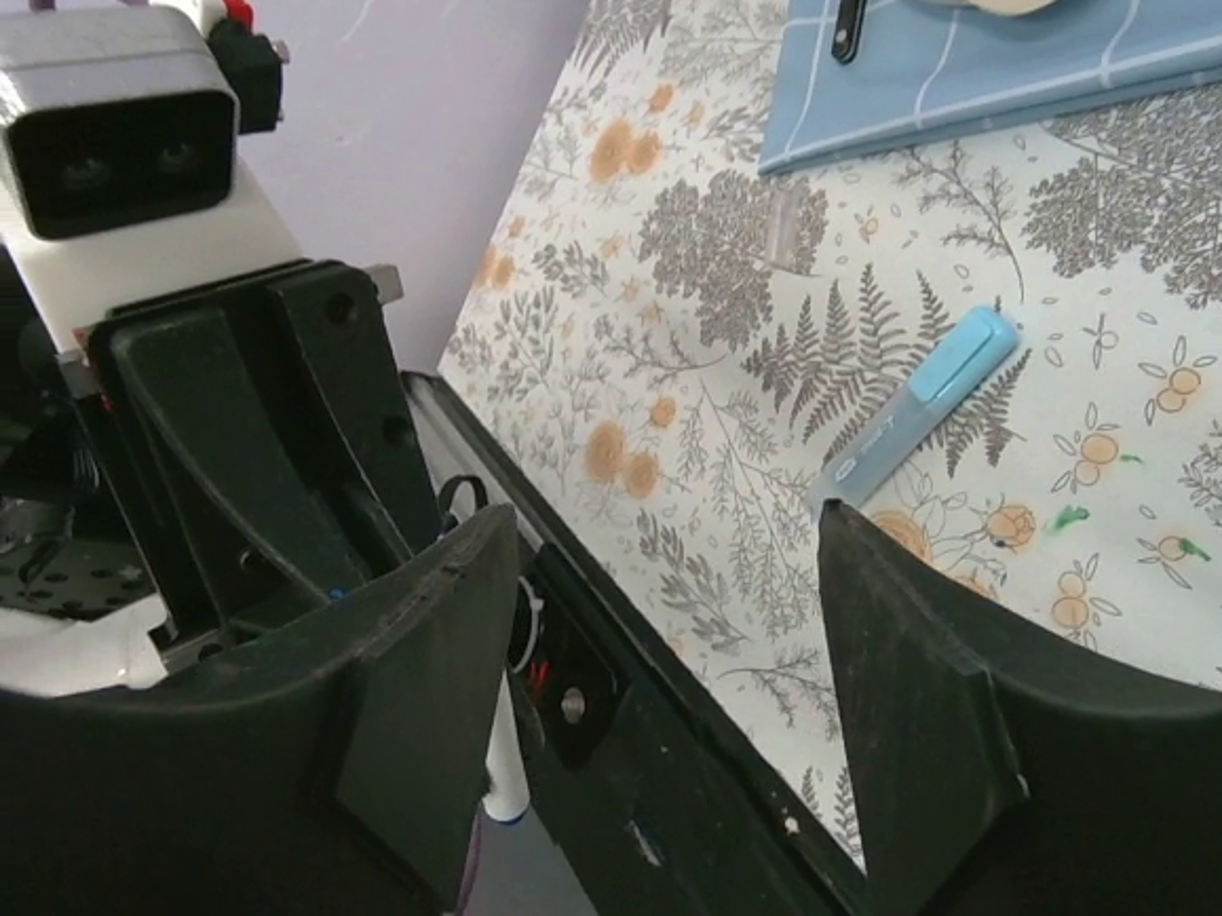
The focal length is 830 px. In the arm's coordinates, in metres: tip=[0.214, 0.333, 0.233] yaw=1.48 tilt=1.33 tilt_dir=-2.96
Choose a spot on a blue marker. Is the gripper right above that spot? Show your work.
Blue marker: at (974, 351)
Going straight down, the gripper lands at: (1125, 614)
Gap right in the image ≈ -0.034 m
Gap up in the image ≈ 0.104 m
Image right, in the arm's axes = (cos(yaw), sin(yaw)) = (cos(1.48), sin(1.48)) = (0.091, 0.996)
Image up, in the arm's axes = (-sin(yaw), cos(yaw)) = (-0.996, 0.091)
Move = gap right × image right + gap up × image up = -0.034 × (0.091, 0.996) + 0.104 × (-0.996, 0.091) = (-0.107, -0.024) m
Goal = tip + move = (0.214, 0.333) + (-0.107, -0.024) = (0.107, 0.309) m
Length of the move = √((-0.107)² + (-0.024)²) = 0.110 m
Lined up (within 0.02 m)? 0.110 ≥ 0.02, so no
